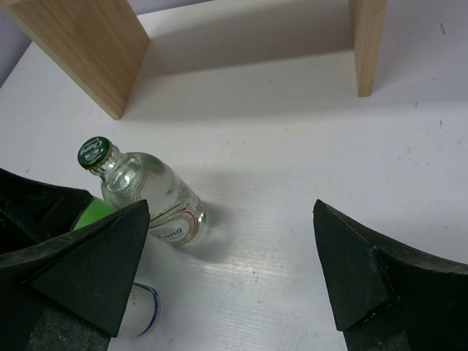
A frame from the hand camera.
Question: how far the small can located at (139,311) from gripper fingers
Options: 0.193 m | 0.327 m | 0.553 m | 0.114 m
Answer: 0.193 m

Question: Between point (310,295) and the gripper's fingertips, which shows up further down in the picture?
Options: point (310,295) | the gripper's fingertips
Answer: point (310,295)

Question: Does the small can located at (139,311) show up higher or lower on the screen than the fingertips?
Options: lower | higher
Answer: lower

